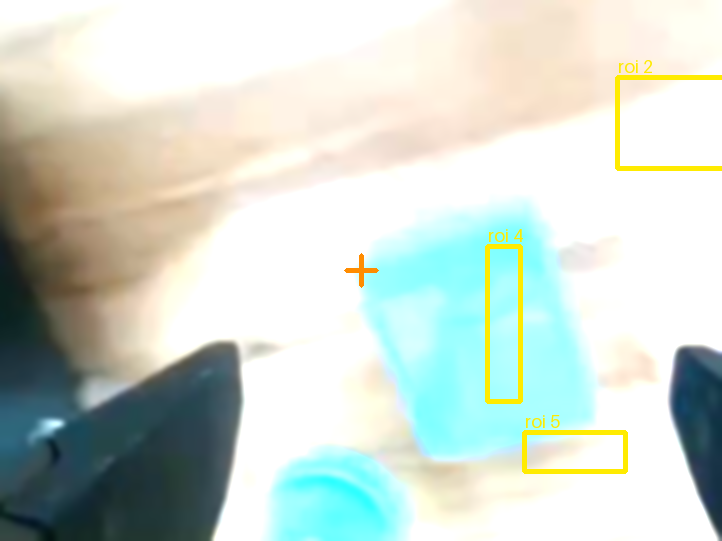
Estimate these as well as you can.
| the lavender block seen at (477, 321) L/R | Right |
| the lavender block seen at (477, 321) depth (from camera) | 0.18 m |
